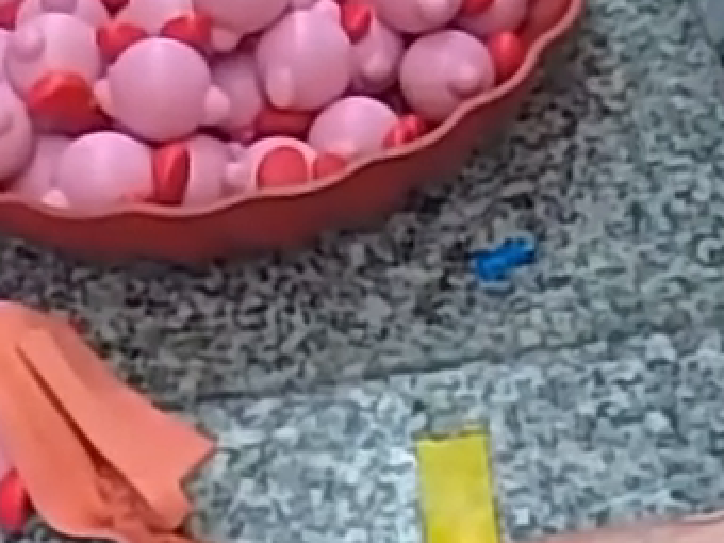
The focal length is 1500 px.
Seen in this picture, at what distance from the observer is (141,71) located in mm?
429

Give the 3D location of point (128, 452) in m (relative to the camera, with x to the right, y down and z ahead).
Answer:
(-0.055, 0.043, 0.361)

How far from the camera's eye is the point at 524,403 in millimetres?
390

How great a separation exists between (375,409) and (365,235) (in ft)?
0.225

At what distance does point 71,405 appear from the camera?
1.227ft

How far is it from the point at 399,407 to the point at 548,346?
4.6cm

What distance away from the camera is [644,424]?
1.254 ft

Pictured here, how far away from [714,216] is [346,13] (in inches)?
4.96

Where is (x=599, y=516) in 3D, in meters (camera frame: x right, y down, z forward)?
(0.058, 0.059, 0.366)

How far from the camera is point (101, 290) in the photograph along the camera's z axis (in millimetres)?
444

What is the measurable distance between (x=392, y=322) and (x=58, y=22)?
13.1cm

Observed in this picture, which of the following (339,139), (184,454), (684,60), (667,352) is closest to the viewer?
(184,454)

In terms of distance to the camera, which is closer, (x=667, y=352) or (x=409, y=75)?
(x=667, y=352)

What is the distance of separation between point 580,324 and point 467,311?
0.105 feet

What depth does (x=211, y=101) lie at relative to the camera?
0.431 m

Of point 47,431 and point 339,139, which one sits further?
point 339,139

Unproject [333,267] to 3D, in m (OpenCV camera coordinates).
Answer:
(-0.008, -0.001, 0.441)

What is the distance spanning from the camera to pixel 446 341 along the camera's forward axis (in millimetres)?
417

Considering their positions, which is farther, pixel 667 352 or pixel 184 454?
pixel 667 352

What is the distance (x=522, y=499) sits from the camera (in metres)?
0.371

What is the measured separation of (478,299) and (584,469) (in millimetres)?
70

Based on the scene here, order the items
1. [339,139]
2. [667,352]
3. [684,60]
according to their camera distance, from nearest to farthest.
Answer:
[667,352] < [339,139] < [684,60]

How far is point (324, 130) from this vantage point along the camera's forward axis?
439 millimetres
